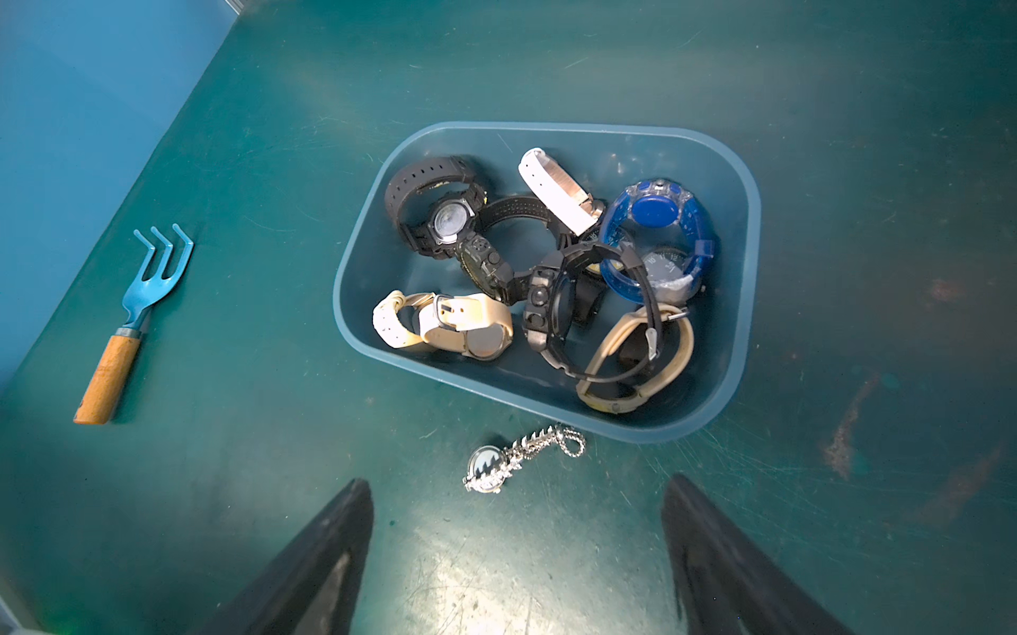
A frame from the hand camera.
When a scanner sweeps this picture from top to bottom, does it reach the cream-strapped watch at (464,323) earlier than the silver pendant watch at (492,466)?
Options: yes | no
yes
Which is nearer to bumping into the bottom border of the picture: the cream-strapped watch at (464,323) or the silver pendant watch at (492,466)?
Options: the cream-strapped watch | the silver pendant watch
the silver pendant watch
